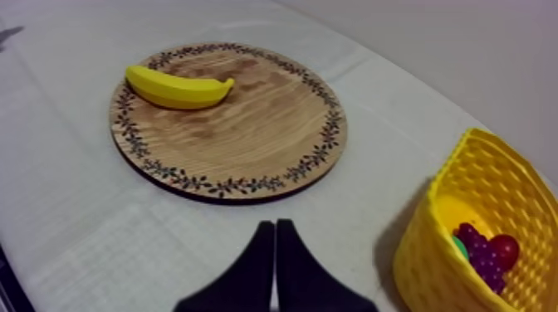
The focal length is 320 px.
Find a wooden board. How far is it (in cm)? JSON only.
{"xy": [247, 148], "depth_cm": 35.5}
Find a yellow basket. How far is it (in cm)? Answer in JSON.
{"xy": [489, 192], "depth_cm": 35.5}
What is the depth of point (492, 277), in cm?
26.2
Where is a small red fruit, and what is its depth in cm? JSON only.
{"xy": [504, 245], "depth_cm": 30.5}
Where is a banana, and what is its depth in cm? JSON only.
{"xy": [175, 92], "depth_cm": 35.4}
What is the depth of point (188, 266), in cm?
25.2
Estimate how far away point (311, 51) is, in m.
0.554
